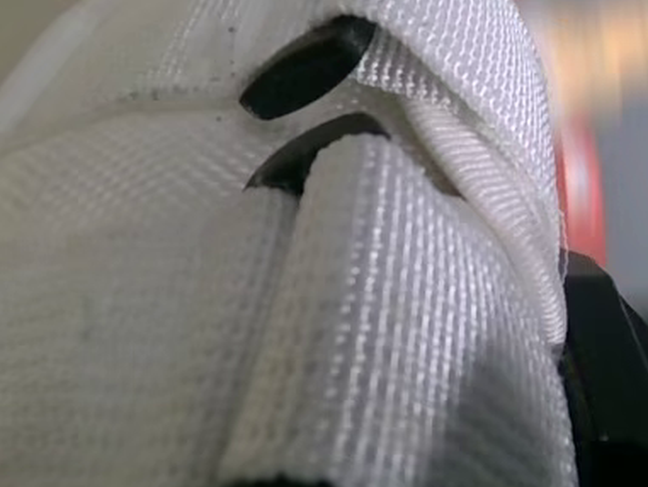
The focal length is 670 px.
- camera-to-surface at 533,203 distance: 6.8 cm
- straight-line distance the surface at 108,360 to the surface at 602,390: 5.4 cm
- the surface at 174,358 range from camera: 7.4 cm
